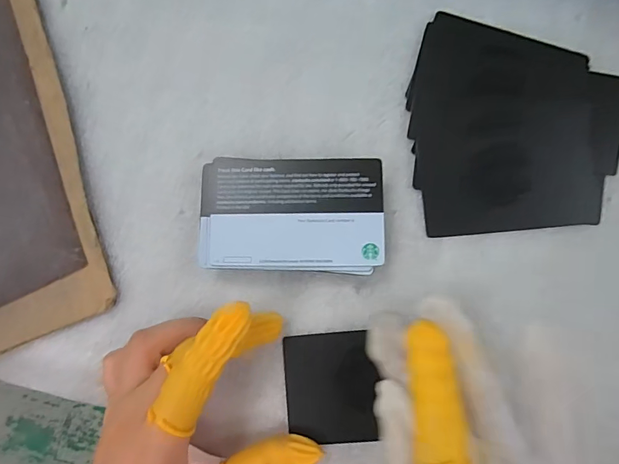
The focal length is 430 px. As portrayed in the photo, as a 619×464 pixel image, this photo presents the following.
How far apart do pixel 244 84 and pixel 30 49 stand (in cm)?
12.5

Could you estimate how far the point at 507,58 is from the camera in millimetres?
232

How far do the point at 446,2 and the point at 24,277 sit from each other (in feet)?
0.906

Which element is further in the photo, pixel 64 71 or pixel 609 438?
pixel 64 71

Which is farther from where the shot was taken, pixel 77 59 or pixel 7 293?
pixel 77 59

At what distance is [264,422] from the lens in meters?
0.220

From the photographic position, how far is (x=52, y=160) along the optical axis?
234mm

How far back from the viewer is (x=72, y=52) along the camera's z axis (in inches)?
9.71

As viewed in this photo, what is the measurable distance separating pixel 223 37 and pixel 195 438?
0.743ft

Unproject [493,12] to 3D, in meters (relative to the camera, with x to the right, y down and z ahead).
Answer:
(0.101, -0.121, 0.240)

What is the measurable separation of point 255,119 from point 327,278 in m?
0.099

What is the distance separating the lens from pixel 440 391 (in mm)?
179

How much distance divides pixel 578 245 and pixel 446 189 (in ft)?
0.236

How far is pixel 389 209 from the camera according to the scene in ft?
0.760

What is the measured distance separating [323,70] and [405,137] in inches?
2.41

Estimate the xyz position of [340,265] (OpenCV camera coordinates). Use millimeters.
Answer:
(15, 16, 210)

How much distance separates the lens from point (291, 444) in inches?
8.07

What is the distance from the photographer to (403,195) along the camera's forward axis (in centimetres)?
23.2

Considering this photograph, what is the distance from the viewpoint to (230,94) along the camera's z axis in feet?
0.813

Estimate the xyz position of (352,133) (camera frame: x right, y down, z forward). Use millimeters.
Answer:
(24, -54, 238)
